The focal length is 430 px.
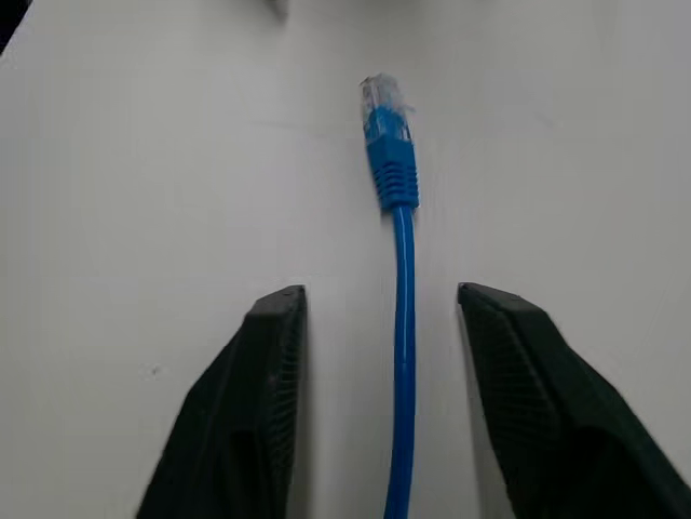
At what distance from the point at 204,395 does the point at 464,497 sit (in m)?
0.060

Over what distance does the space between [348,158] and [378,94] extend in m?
0.024

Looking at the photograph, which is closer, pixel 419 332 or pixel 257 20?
pixel 419 332

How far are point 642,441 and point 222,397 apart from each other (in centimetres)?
6.0

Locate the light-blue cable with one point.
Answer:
(402, 325)

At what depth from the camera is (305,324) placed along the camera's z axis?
10.1cm

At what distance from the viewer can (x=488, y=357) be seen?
8.1 centimetres

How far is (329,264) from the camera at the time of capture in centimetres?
10.9

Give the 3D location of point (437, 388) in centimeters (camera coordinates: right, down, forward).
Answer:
(2.2, 2.9, 9.7)

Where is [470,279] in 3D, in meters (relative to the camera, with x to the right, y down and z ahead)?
(0.033, 0.005, 0.108)

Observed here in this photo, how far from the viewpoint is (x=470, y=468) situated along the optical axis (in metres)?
0.091

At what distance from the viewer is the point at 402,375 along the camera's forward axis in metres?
0.095

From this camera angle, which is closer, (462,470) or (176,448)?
(176,448)

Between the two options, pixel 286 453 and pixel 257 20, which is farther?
pixel 257 20

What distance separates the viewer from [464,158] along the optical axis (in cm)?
12.5

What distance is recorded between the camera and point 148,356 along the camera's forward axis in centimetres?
10.2

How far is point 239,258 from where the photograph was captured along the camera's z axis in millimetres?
110

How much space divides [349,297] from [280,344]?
3.6cm
